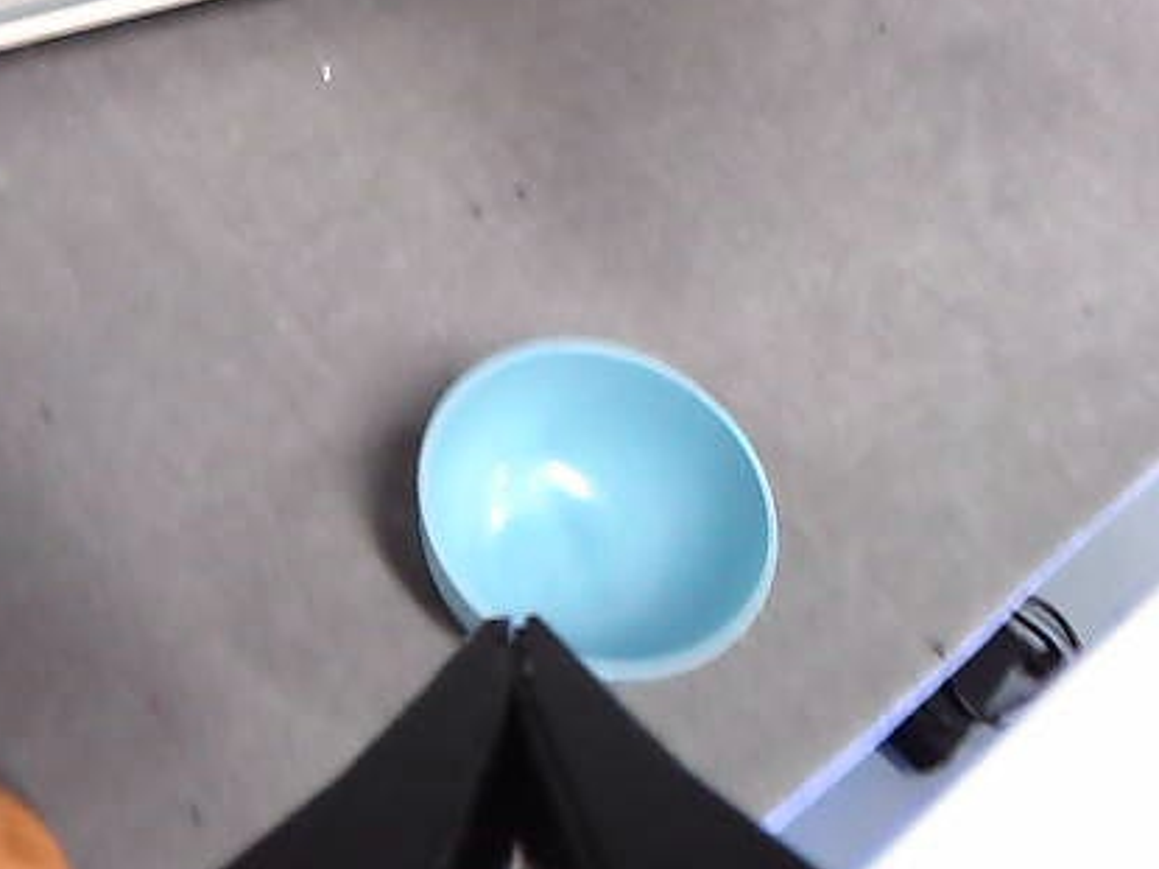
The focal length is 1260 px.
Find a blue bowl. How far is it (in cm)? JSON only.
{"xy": [593, 498], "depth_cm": 45.7}
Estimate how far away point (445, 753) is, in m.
0.099
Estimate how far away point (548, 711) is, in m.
0.106
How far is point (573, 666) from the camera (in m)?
0.117
